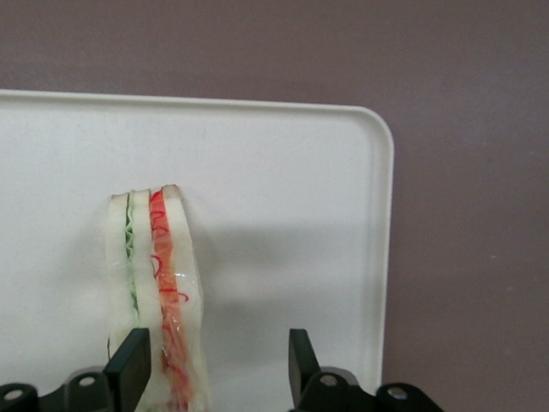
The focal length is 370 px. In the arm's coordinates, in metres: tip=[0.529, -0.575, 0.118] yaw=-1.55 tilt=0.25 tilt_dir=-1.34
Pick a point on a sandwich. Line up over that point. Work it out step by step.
Sandwich: at (156, 297)
Going straight down, the gripper lands at: (205, 306)
Error right in the picture ≈ -0.027 m
Error up in the picture ≈ 0.008 m
Picture right, in the arm's axes = (cos(yaw), sin(yaw)) = (cos(-1.55), sin(-1.55)) = (0.021, -1.000)
Picture up, in the arm's axes = (-sin(yaw), cos(yaw)) = (1.000, 0.021)
Move = error right × picture right + error up × picture up = -0.027 × (0.021, -1.000) + 0.008 × (1.000, 0.021) = (0.007, 0.027) m
Goal = tip + move = (0.529, -0.575) + (0.007, 0.027) = (0.536, -0.548) m
Length of the move = √(0.007² + 0.027²) = 0.028 m
Lined up before moving (within 0.02 m)? 0.028 ≥ 0.02, so no
